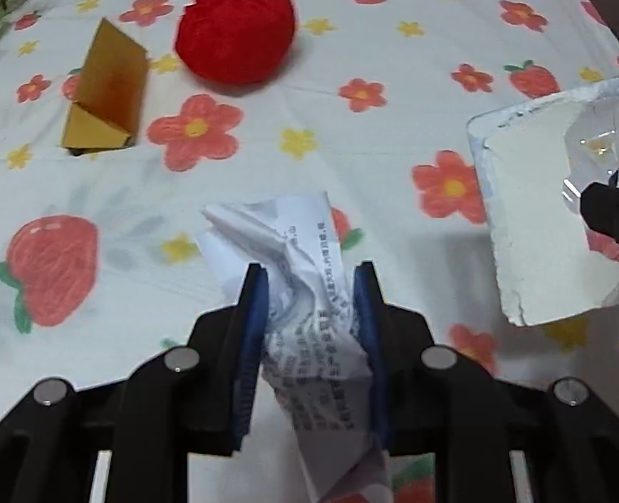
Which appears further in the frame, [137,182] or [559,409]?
[137,182]

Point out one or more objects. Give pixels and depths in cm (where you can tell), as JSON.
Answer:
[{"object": "crumpled printed paper", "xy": [302, 271]}, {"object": "flowered bench", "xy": [380, 50], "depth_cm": 32.6}]

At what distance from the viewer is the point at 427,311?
0.762 feet

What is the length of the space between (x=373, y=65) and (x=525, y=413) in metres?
0.304

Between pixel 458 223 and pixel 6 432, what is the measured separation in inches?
9.79

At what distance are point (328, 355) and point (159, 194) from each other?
197 mm

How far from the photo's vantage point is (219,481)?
0.636ft

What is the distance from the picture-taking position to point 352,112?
0.296m

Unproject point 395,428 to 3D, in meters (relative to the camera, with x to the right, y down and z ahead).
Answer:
(0.015, 0.031, 0.071)

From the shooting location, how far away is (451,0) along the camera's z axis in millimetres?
363

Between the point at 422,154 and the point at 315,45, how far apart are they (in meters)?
0.135

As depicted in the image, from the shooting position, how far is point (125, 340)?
0.739 ft

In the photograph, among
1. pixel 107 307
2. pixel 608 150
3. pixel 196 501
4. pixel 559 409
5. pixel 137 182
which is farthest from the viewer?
pixel 137 182

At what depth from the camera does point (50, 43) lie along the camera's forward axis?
34.4cm

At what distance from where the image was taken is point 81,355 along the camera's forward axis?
0.220 meters

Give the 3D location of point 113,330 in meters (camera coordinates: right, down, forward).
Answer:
(-0.109, 0.048, 0.227)

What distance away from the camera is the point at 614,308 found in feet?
0.744
